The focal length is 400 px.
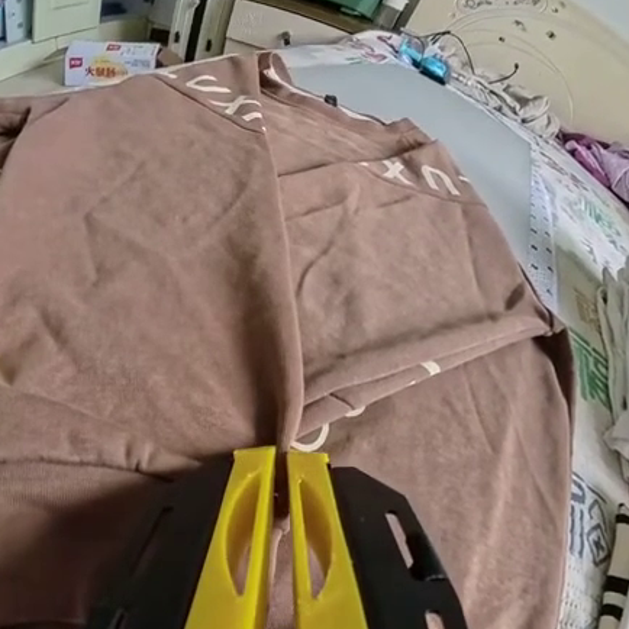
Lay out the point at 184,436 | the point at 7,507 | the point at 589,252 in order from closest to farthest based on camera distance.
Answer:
the point at 7,507, the point at 184,436, the point at 589,252

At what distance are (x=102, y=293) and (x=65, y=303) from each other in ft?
0.068

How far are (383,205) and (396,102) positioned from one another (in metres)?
0.550

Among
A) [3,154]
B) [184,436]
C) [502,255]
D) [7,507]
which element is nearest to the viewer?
[7,507]

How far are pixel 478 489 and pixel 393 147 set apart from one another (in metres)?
0.473

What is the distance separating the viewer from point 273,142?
1.442 feet

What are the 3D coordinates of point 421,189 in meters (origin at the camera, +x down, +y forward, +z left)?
(-0.151, 0.478, -0.122)

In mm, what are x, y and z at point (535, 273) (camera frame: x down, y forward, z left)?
(-71, 510, -287)

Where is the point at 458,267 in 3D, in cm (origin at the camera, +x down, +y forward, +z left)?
(-5.1, 39.5, -13.8)

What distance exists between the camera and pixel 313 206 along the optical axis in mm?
365

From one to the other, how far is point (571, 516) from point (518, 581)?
0.359ft

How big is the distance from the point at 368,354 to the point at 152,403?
13.1cm

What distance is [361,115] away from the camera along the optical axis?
24.43 inches

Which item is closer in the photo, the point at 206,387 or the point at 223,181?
the point at 206,387

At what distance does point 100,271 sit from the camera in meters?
0.216

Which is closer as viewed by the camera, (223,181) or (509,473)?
(509,473)

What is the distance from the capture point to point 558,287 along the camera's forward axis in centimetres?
52.9

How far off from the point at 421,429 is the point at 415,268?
0.160m

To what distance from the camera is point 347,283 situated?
0.996ft

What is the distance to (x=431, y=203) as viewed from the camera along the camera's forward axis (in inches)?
18.17

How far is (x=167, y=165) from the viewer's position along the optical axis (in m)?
0.331

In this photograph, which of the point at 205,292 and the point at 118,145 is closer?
the point at 205,292

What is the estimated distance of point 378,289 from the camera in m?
0.313
